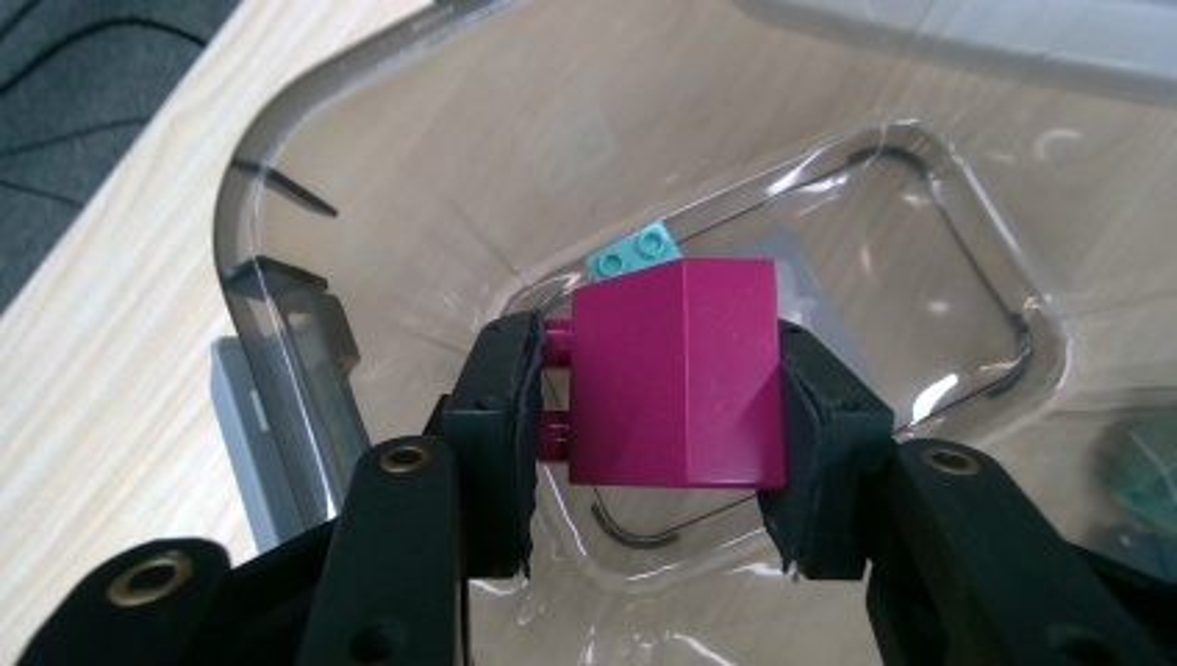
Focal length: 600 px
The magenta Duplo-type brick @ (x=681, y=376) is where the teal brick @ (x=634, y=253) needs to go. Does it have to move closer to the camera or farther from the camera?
Closer.
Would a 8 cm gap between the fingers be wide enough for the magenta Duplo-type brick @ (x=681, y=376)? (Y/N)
Y.
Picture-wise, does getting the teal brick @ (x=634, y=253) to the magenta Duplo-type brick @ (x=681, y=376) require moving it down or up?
Down.
